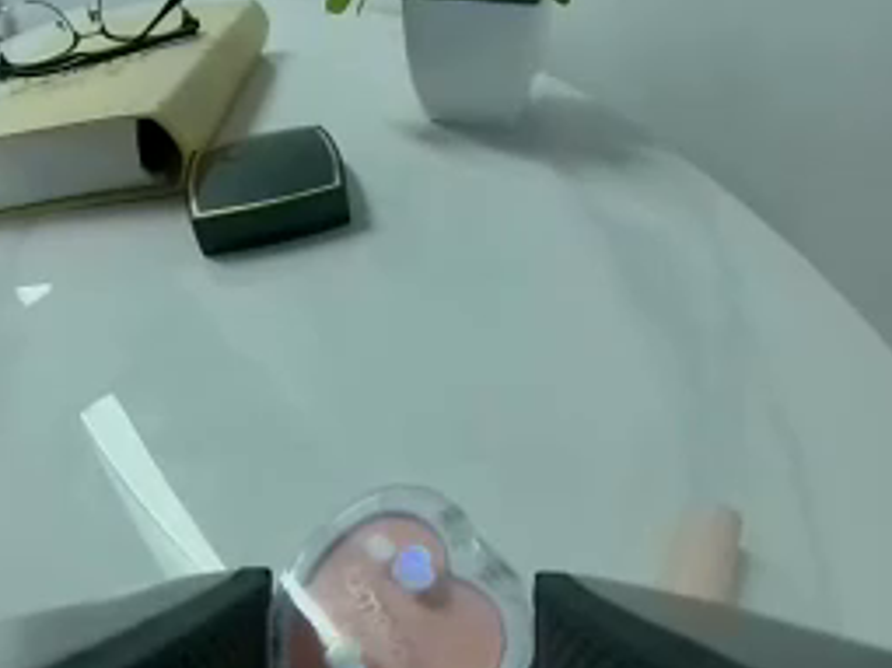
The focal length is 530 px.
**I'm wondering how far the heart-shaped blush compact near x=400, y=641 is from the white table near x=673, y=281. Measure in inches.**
6.2 inches

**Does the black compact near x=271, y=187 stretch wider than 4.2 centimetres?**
yep

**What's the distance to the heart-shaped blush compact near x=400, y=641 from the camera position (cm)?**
10.3 centimetres

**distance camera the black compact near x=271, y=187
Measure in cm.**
21.0 centimetres

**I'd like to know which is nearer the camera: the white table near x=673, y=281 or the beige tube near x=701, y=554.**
the beige tube

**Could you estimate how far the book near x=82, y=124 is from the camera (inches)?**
8.5 inches

